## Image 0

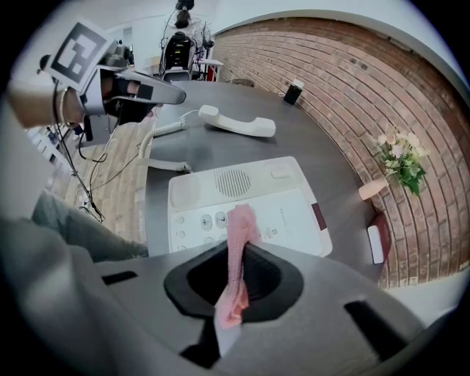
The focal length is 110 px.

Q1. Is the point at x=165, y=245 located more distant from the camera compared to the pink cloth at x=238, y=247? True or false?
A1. True.

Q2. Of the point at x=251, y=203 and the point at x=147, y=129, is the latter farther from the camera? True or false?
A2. True.

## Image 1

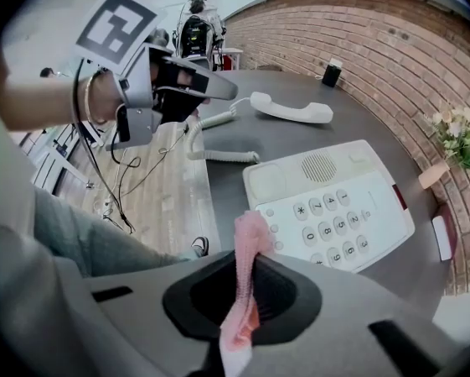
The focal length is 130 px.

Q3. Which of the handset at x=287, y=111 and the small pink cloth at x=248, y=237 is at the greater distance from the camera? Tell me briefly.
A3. The handset.

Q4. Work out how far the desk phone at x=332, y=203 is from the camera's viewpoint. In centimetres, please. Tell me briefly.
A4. Around 12.0 centimeters.

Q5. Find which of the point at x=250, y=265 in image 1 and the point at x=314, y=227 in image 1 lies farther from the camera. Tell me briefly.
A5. Farther: the point at x=314, y=227 in image 1

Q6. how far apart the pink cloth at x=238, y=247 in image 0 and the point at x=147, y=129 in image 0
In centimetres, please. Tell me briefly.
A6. Approximately 181.7 centimeters.

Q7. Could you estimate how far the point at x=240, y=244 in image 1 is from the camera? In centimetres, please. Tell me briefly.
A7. Roughly 9.2 centimeters.

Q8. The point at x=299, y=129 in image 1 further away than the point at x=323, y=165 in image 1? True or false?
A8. True.

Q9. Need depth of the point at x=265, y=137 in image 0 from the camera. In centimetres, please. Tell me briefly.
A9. About 30.7 centimeters.

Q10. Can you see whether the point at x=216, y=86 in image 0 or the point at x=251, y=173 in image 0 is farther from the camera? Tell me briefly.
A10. Probably the point at x=216, y=86 in image 0.

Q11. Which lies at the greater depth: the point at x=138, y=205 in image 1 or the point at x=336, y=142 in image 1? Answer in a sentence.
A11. The point at x=138, y=205 in image 1 is further.

